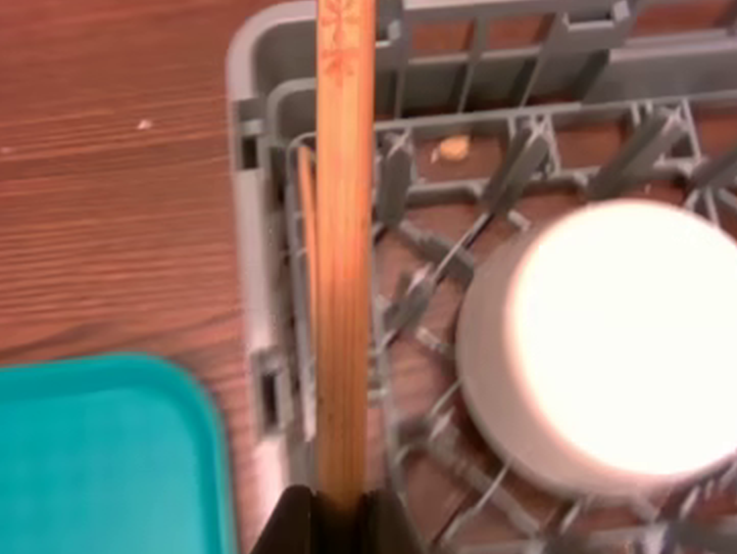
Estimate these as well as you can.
1. Who's farther from the camera here, the surface at 339,234 or the surface at 656,39?
Of the surface at 339,234 and the surface at 656,39, the more remote from the camera is the surface at 656,39.
2. Which lies at a shorter distance from the camera: the surface at 256,491 or the surface at 321,508?
In this photo, of the surface at 256,491 and the surface at 321,508, the one closer to the camera is the surface at 321,508.
3. More than 200 mm between the camera and the surface at 176,508?
Yes.
